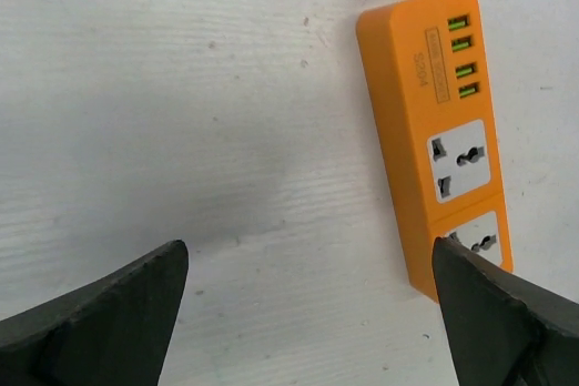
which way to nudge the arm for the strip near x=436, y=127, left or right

right

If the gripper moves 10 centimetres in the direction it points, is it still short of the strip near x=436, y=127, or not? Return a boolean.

false

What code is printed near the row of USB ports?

S204

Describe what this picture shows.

An orange power strip with white socket panels and USB ports lies at the right, with two black gripper fingers reaching in from the bottom corners.

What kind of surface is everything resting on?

It is a pale, whitish surface with a wood-grain look.

